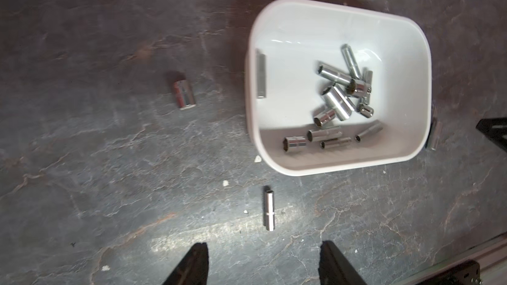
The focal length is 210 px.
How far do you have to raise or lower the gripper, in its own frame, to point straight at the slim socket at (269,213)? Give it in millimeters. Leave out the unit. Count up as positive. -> -114
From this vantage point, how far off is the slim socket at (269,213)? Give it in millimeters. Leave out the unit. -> 263
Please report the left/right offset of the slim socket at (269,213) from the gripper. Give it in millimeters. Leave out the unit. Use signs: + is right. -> 8
